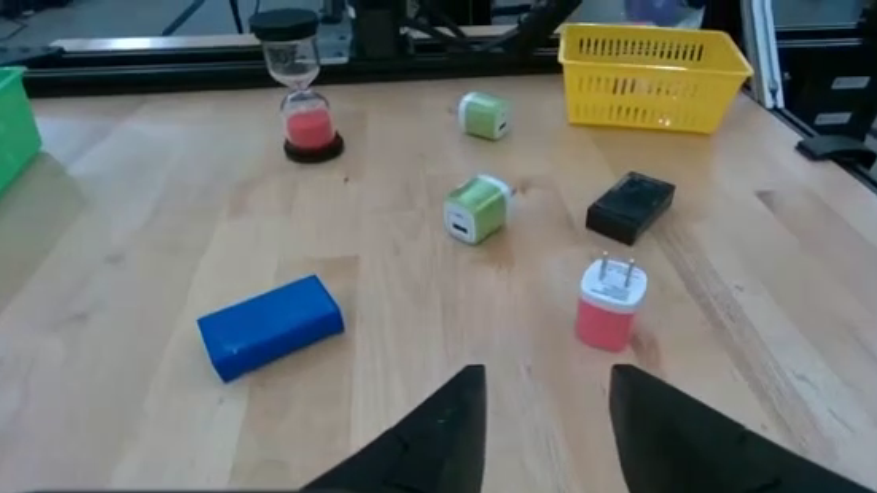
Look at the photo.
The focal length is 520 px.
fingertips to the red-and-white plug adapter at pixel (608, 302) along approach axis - 129 mm
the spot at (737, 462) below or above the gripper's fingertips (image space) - Below
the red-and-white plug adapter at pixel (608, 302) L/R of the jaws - Right
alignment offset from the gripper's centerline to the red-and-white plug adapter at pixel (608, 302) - Right: 42 mm and down: 32 mm
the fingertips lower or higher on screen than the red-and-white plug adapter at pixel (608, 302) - Lower
